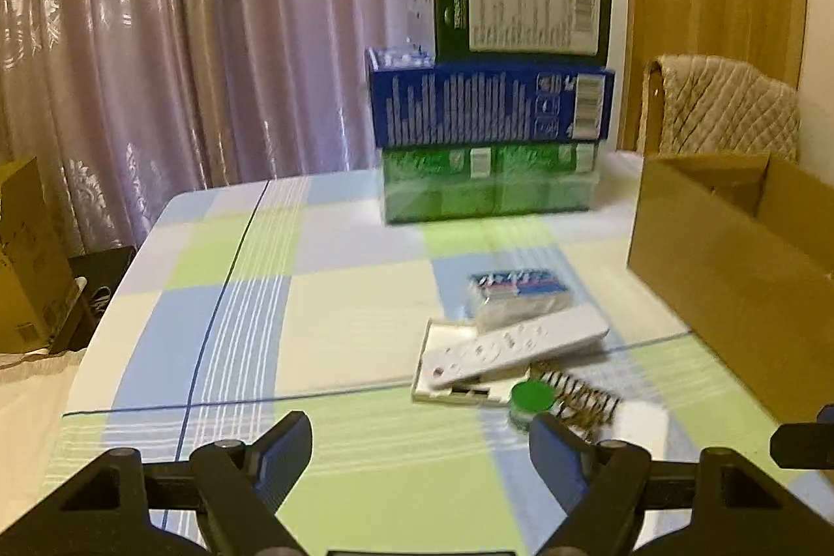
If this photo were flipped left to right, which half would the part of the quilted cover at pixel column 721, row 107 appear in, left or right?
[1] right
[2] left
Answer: [2] left
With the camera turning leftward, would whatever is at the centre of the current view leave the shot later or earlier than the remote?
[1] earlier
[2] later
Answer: [2] later
